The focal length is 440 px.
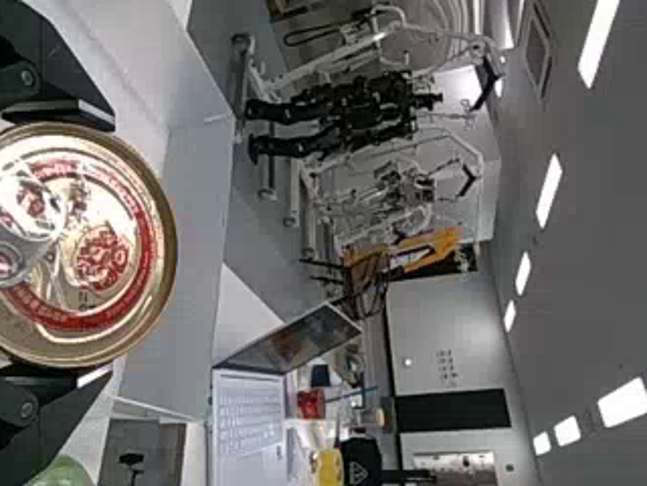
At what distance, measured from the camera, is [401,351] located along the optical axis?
7.349 metres

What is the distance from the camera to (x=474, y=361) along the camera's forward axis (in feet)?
23.313

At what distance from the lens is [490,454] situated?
22.103ft

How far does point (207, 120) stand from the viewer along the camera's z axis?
0.488 m

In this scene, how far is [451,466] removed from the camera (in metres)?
6.816

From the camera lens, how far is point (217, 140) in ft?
1.561

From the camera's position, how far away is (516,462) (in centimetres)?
668.4
